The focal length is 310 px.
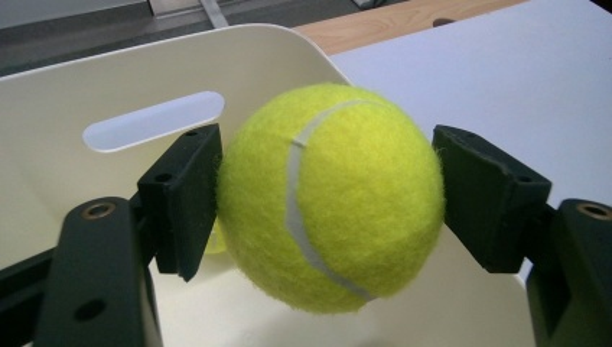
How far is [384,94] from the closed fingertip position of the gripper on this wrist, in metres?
0.282

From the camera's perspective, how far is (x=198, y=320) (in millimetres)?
217

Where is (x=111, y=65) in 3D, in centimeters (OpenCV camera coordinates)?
(-9.7, -5.4, 15.6)

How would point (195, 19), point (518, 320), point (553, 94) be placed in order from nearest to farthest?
1. point (518, 320)
2. point (553, 94)
3. point (195, 19)

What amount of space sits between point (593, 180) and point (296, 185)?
38.4cm

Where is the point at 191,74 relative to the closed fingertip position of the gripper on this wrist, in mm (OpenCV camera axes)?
(-71, -52, 72)

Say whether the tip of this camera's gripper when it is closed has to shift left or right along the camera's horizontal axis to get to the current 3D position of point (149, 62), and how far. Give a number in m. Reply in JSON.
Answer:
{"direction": "left", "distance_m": 0.087}

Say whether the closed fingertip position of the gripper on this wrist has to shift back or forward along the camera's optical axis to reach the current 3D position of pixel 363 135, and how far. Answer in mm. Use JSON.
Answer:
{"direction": "back", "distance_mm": 30}

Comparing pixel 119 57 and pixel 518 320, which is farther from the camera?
pixel 119 57

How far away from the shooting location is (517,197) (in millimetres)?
73

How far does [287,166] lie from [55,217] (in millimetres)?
203

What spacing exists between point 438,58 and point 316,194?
15.93 inches

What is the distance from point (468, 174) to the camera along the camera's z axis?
8.8 cm

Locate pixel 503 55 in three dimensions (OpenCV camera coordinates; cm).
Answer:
(26.9, -16.1, 42.4)

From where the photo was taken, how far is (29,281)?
0.065m

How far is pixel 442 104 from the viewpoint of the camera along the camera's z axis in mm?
361

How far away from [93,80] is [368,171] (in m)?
0.154

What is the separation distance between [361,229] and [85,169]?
188 mm

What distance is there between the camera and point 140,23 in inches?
58.34

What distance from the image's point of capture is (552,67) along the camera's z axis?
0.419 meters

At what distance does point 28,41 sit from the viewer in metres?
1.339

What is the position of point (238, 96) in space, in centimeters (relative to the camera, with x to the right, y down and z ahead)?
(-4.3, -5.0, 20.3)

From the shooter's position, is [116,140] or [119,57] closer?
[119,57]

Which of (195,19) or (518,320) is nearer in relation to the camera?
(518,320)

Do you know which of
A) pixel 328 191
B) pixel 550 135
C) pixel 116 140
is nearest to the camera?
pixel 328 191

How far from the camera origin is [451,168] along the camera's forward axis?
96 mm
